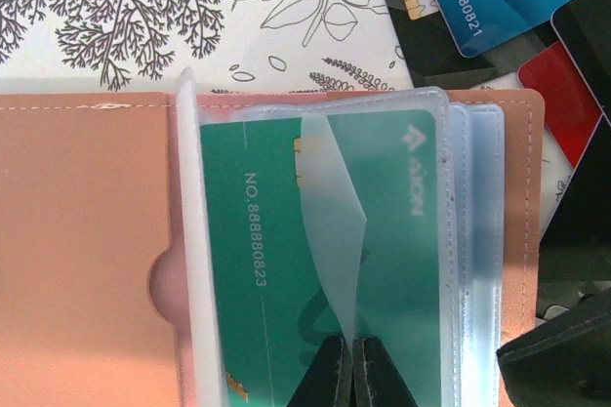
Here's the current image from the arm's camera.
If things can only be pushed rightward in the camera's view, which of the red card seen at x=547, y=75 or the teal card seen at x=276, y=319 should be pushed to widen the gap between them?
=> The red card.
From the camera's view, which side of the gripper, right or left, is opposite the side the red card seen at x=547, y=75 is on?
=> Left.
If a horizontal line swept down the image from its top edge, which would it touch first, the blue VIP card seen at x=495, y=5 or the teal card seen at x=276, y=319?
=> The blue VIP card.
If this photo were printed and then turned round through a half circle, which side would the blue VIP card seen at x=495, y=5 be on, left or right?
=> Left.
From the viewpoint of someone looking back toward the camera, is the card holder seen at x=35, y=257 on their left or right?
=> Right.
